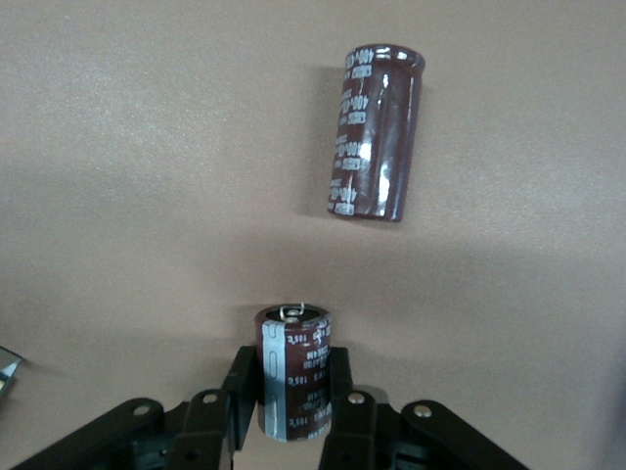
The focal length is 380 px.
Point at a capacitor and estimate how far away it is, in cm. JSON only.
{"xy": [383, 72], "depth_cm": 13.2}
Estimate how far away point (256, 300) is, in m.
0.166
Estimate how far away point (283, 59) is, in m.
0.156
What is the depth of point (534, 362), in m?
0.179
